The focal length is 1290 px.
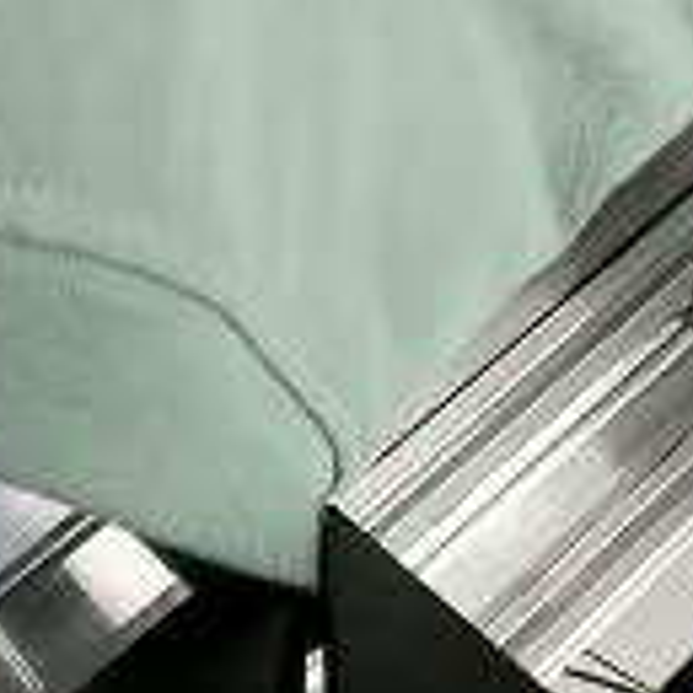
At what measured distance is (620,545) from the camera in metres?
0.377

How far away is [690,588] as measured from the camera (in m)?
0.419

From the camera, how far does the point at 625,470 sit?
357 mm

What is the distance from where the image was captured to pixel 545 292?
263mm

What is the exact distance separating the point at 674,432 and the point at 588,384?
0.099 metres

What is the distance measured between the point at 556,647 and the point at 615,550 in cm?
3.3

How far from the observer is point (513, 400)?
0.880ft

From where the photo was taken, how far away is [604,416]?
293 millimetres

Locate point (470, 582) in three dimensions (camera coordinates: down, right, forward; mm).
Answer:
(60, 31, 327)

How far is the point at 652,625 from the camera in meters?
0.413

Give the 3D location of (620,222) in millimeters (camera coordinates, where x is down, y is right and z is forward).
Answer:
(-25, 56, 268)

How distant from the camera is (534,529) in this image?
1.100 feet

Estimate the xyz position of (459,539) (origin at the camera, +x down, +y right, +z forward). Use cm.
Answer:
(4.3, 2.5, 28.8)

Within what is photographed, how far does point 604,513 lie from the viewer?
1.216ft
